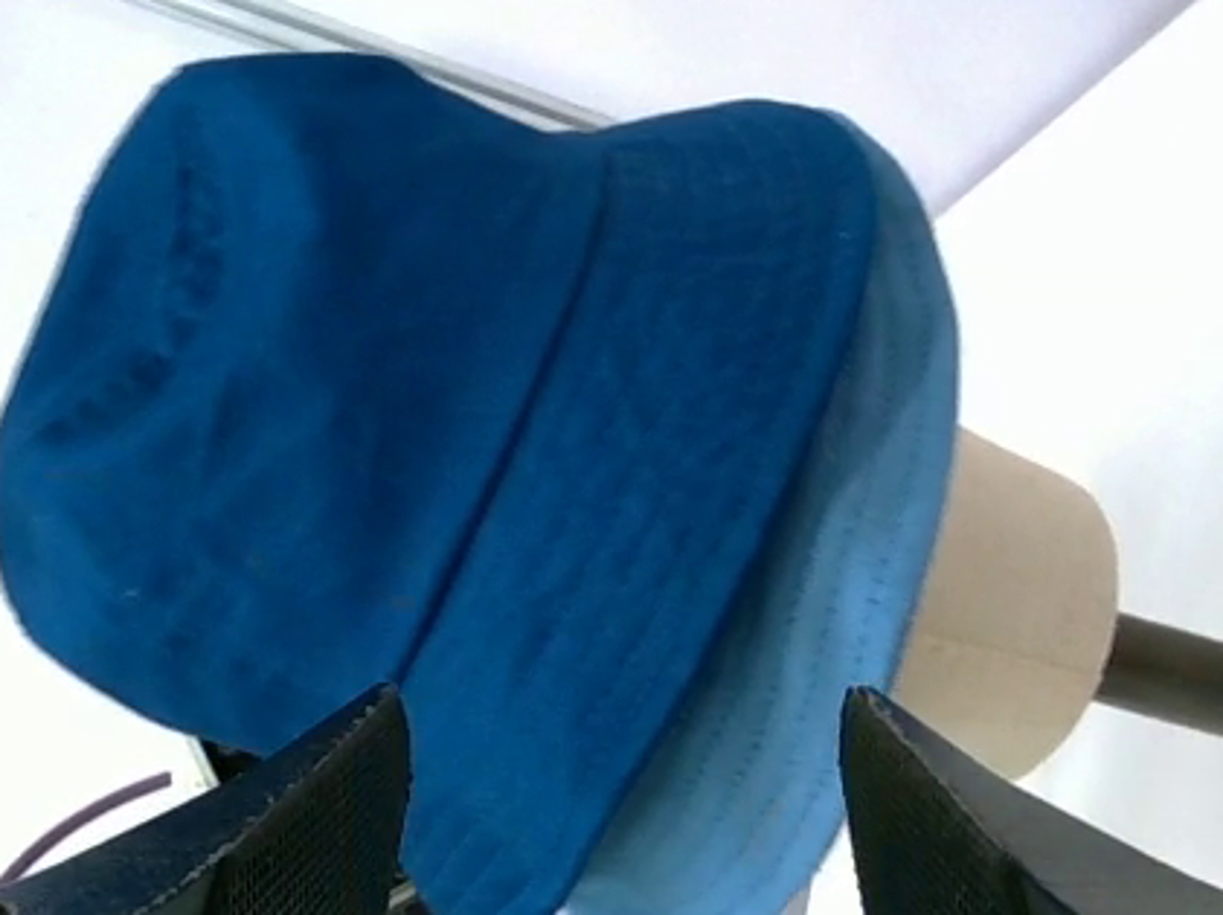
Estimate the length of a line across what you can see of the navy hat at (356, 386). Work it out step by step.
Real size ≈ 13.6 cm
Endpoints: (74, 231), (739, 597)
Size in pixels = √((739 − 74)² + (597 − 231)²) = 759 px
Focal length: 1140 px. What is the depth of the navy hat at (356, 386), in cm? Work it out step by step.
Depth = focal length × real size / size in pixels = 1140 × 13.6 / 759 = 20.4 cm
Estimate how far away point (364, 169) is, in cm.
19.1
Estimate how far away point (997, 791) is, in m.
0.108
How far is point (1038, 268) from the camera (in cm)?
78.5
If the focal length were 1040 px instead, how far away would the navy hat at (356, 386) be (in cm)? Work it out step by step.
Depth = focal length × real size / size in pixels = 1040 × 13.6 / 759 = 18.6 cm
